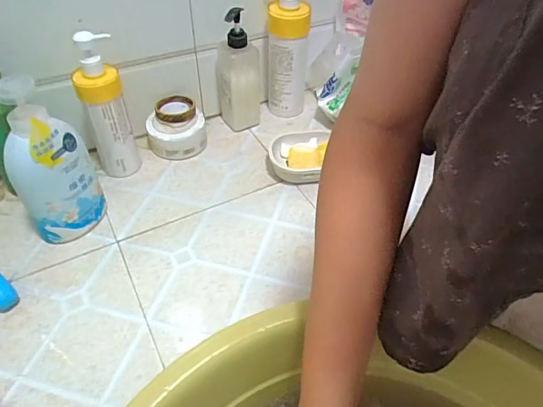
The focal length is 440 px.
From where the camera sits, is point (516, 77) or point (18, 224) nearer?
point (516, 77)

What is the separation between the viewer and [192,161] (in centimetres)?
80.4

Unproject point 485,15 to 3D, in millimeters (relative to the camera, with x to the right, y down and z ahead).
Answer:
(97, -85, 193)

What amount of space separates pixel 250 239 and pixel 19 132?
0.338m

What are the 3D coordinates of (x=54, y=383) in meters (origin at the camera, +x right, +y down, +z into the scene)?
(-0.250, 0.207, 0.527)

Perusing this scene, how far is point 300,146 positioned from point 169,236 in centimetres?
28.5

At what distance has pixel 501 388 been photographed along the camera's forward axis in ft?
1.289

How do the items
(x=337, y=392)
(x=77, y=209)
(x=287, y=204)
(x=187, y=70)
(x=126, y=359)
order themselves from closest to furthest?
1. (x=337, y=392)
2. (x=126, y=359)
3. (x=77, y=209)
4. (x=287, y=204)
5. (x=187, y=70)

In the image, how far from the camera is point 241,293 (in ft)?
2.007

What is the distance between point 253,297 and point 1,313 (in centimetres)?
32.6

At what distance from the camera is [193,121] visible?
2.617 feet

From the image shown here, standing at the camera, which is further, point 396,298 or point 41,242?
point 41,242

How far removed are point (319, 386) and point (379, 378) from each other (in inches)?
5.94

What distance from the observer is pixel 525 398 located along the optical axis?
381 millimetres

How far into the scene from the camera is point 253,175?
788mm

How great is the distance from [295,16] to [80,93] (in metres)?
0.396

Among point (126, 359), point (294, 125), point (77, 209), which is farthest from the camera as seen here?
point (294, 125)

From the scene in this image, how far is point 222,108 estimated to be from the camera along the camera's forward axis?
874mm

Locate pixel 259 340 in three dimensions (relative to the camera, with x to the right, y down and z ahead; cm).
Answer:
(-1.0, 11.8, 38.5)

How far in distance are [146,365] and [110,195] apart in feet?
1.019

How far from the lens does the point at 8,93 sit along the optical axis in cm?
52.5

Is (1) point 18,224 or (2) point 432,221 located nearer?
(2) point 432,221

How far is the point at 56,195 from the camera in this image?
0.609 metres
